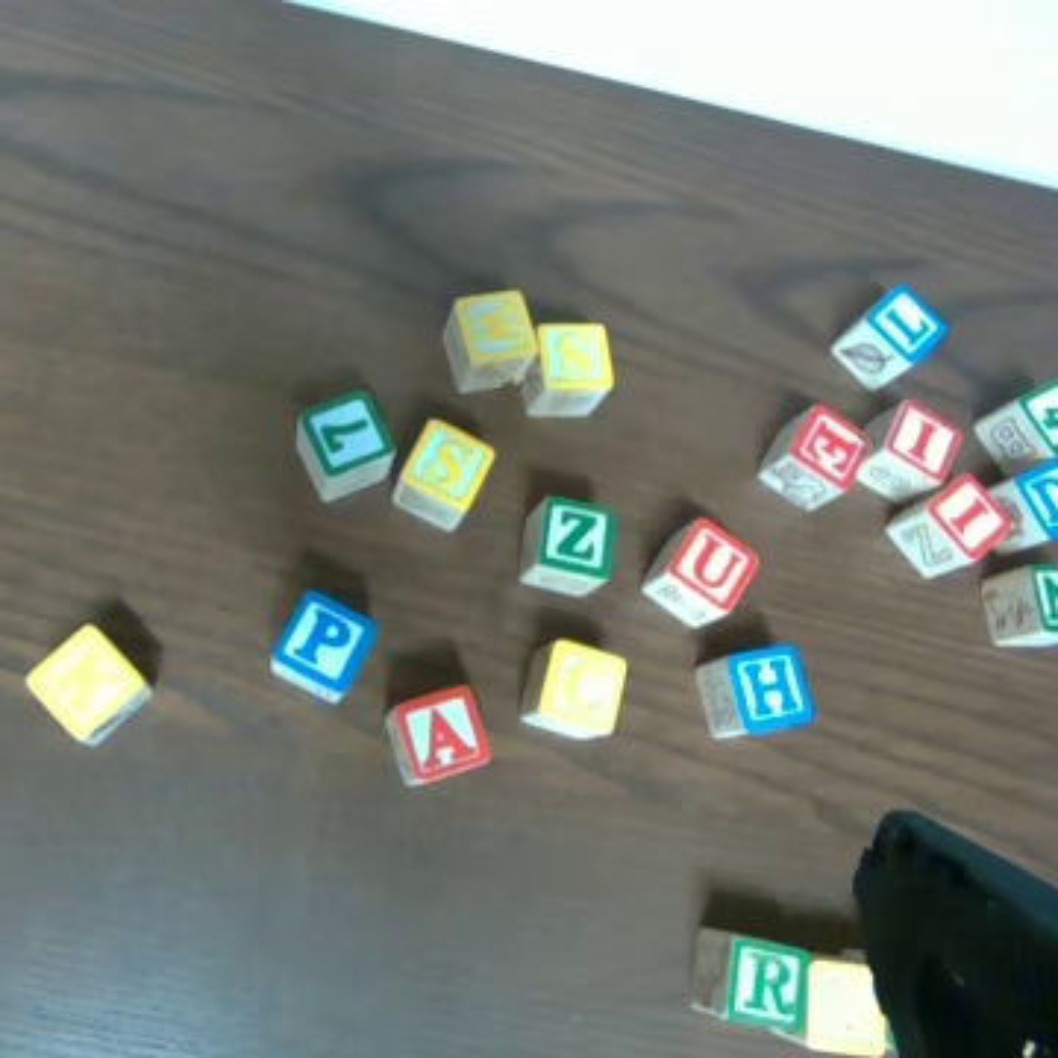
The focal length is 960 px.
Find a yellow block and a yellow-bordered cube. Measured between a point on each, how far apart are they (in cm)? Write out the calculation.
Yellow block: pixel (571, 342), depth ≈ 40.3 cm
Yellow-bordered cube: pixel (580, 674), depth ≈ 36.2 cm
Difference in the image plane ≈ 13.4 cm
Depth difference = 40.3 - 36.2 = 4.1 cm
Distance = √(difference in the image plane² + depth difference²) = √(13.4² + 4.1²) = 14.0 cm
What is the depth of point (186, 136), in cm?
43.9
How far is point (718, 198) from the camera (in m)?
0.472
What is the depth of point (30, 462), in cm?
38.5
